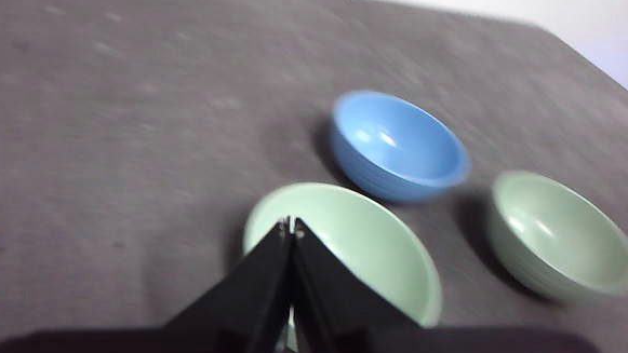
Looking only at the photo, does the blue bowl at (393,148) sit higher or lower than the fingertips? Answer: higher
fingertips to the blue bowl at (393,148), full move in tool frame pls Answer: right by 11.2 cm; down by 12.7 cm; forward by 37.7 cm
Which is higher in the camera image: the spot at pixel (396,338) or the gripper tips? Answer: the gripper tips
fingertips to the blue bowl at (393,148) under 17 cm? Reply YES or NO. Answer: NO
